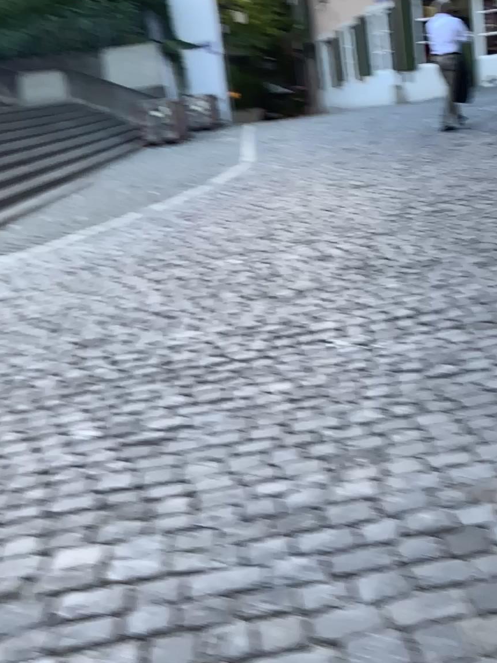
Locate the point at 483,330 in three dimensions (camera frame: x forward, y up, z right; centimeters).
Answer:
(408, 0, 105)

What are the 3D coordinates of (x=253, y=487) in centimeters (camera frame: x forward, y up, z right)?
(293, -49, 2)

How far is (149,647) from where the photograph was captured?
2.17 metres

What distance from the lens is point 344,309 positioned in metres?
4.75

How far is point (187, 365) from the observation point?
4.25 metres

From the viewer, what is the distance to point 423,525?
2.52 metres

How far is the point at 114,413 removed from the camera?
378cm

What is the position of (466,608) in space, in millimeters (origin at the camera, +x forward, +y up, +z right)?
(2119, -643, 505)

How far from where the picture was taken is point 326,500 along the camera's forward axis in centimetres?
277

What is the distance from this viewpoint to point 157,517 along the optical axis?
2.82 meters

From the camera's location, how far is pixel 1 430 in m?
3.77

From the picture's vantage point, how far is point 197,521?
2.75 m
